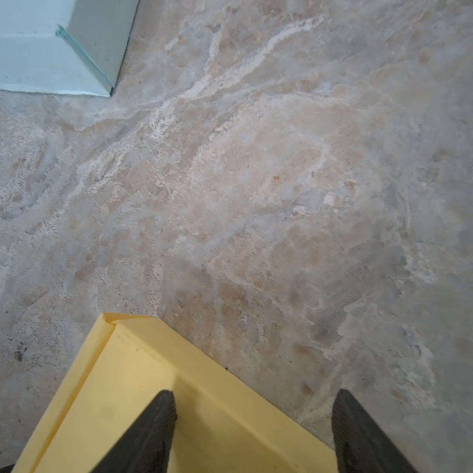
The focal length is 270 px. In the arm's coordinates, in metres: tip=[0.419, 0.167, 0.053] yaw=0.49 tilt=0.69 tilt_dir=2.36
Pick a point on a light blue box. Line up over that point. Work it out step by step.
Light blue box: pixel (50, 46)
Where the gripper would land: (249, 400)
Gap right in the image ≈ -0.115 m
Gap up in the image ≈ 0.170 m
Image right, in the arm's axes = (cos(yaw), sin(yaw)) = (cos(0.49), sin(0.49)) = (0.882, 0.471)
Image up, in the arm's axes = (-sin(yaw), cos(yaw)) = (-0.471, 0.882)
Move = gap right · image right + gap up · image up = -0.115 · (0.882, 0.471) + 0.170 · (-0.471, 0.882) = (-0.181, 0.096) m
Goal = tip + move = (0.419, 0.167) + (-0.181, 0.096) = (0.238, 0.263) m
Distance to move = √((-0.181)² + 0.096²) = 0.205 m
Lined up before moving (within 0.02 m)? 0.205 ≥ 0.02, so no
